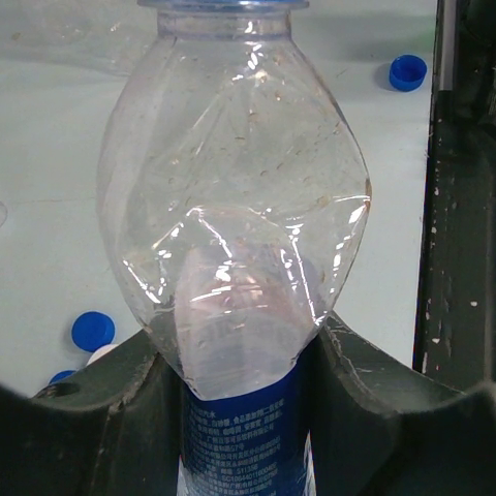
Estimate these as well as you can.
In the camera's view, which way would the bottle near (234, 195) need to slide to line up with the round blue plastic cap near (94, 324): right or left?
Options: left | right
left
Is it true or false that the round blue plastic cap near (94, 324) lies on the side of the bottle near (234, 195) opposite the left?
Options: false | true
false
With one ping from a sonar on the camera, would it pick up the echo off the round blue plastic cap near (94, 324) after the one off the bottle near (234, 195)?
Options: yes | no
yes
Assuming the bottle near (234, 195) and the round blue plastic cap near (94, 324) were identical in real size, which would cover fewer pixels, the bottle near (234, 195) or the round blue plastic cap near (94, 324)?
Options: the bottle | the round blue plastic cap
the round blue plastic cap
